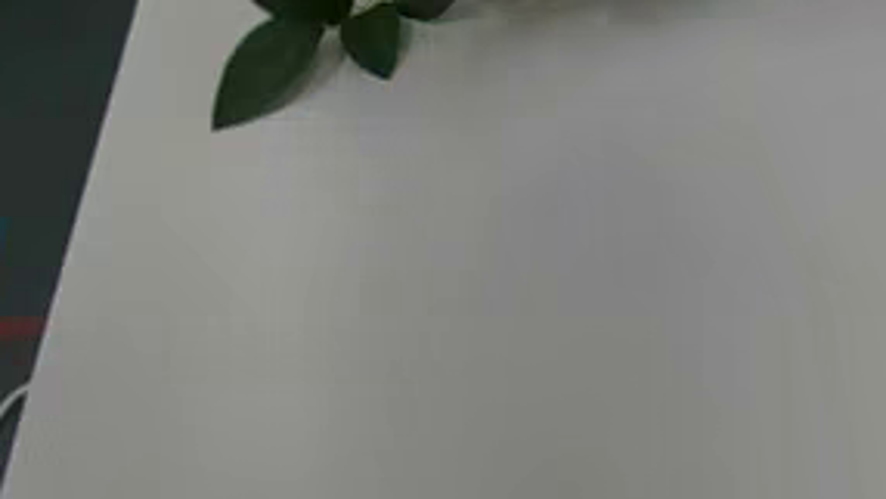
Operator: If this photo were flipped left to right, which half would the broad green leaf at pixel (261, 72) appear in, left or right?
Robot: Right
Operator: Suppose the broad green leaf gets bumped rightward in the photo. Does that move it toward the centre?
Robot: Yes
